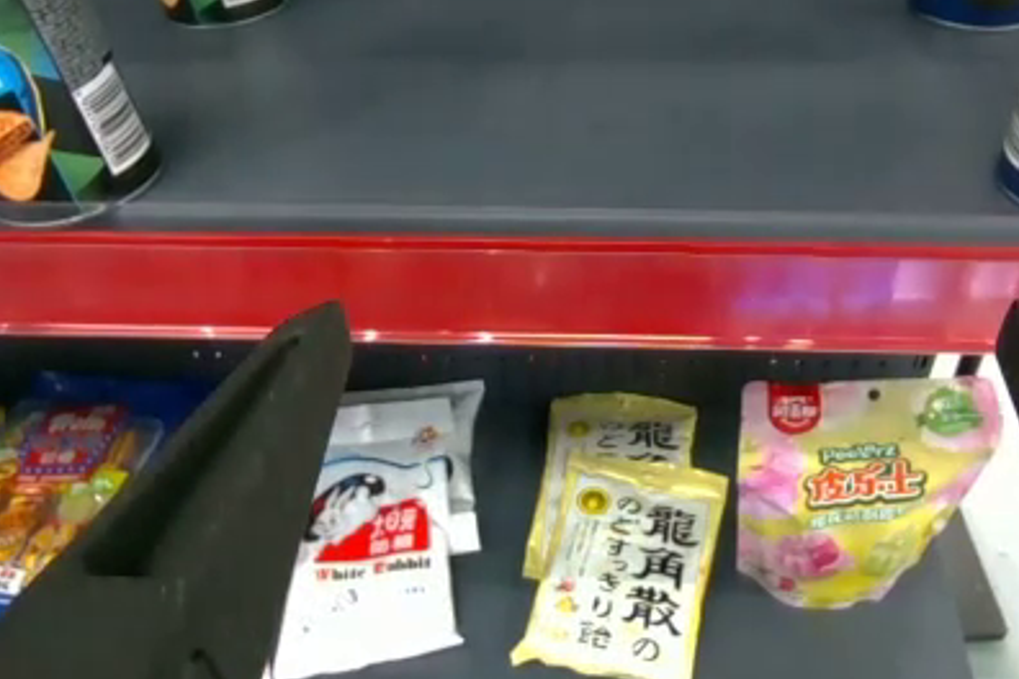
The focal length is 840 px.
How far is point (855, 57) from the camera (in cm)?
40.5
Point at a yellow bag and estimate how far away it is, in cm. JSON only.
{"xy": [639, 528], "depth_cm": 68.1}
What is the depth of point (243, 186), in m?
0.328
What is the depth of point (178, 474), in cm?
8.9
